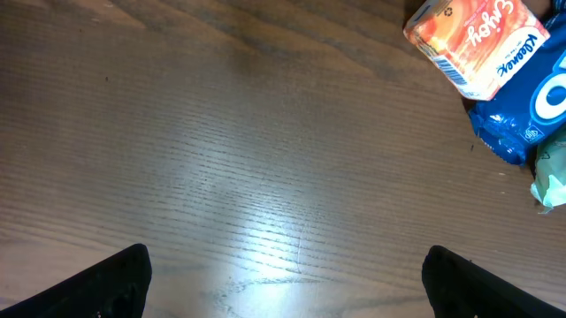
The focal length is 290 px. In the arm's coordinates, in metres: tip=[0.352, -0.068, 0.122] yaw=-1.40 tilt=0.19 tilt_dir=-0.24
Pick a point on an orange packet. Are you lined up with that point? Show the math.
Orange packet: at (478, 36)
Going straight down, the gripper lands at: (270, 154)
Error right in the image ≈ 0.129 m
Error up in the image ≈ 0.083 m
Image right, in the arm's axes = (cos(yaw), sin(yaw)) = (cos(-1.40), sin(-1.40)) = (0.170, -0.985)
Image up, in the arm's axes = (-sin(yaw), cos(yaw)) = (0.985, 0.170)
Move = error right * image right + error up * image up = 0.129 * (0.170, -0.985) + 0.083 * (0.985, 0.170) = (0.104, -0.113) m
New position = tip + move = (0.352, -0.068) + (0.104, -0.113) = (0.456, -0.181) m
Distance to move = sqrt(0.104^2 + (-0.113)^2) = 0.154 m
Lined up (within 0.02 m)? 0.154 >= 0.02, so no
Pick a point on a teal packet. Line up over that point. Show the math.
Teal packet: at (549, 185)
Going straight down, the gripper lands at: (270, 154)
Error right in the image ≈ 0.202 m
Error up in the image ≈ -0.016 m
Image right, in the arm's axes = (cos(yaw), sin(yaw)) = (cos(-1.40), sin(-1.40)) = (0.170, -0.985)
Image up, in the arm's axes = (-sin(yaw), cos(yaw)) = (0.985, 0.170)
Move = error right * image right + error up * image up = 0.202 * (0.170, -0.985) + (-0.016) * (0.985, 0.170) = (0.019, -0.202) m
New position = tip + move = (0.352, -0.068) + (0.019, -0.202) = (0.371, -0.270) m
Distance to move = sqrt(0.019^2 + (-0.202)^2) = 0.203 m
Lined up before moving (within 0.02 m)? 0.203 >= 0.02, so no
